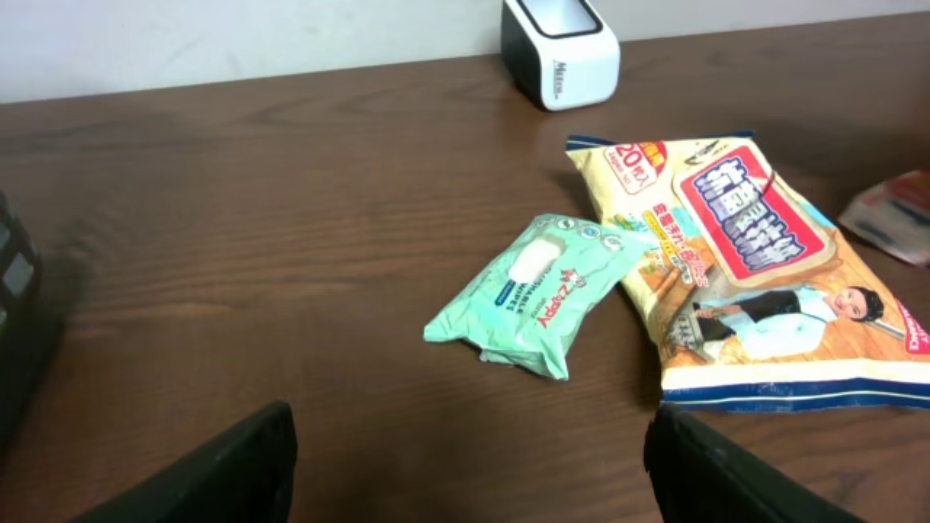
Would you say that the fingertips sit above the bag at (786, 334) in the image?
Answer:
Nope.
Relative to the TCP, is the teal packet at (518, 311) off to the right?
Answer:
Yep.
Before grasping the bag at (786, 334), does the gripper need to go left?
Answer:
Nope.
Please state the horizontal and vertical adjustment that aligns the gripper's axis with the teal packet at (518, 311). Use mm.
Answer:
27 right; 59 down
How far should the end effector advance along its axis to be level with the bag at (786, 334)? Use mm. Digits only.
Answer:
102
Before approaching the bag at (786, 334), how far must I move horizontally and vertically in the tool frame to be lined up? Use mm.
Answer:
142 right; 48 down
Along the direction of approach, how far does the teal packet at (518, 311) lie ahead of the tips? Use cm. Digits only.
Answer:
14.0
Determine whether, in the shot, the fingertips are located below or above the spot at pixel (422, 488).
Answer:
Above.
